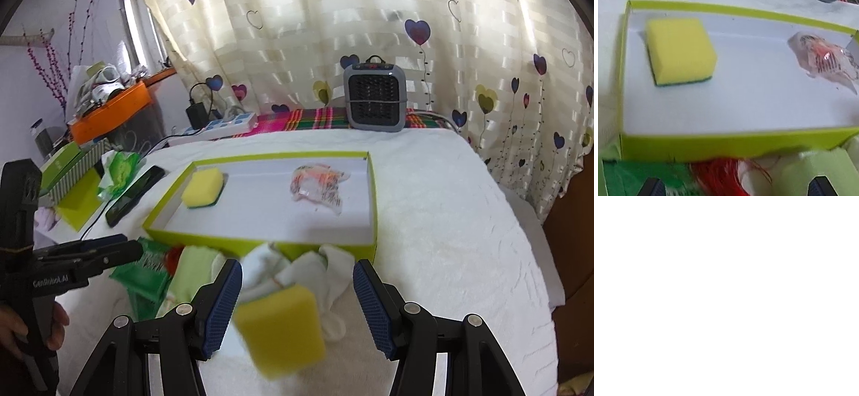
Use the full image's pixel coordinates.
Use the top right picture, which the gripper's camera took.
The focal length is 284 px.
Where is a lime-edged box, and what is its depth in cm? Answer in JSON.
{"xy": [736, 139], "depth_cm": 17.4}
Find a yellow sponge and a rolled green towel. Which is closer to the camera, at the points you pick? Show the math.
Yellow sponge: pixel (680, 51), depth ≈ 21.2 cm
Rolled green towel: pixel (797, 187), depth ≈ 15.9 cm
Depths: 15.9 < 21.2
Closer to the camera: rolled green towel
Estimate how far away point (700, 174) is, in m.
0.17
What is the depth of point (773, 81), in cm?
26.1
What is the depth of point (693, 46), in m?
0.22
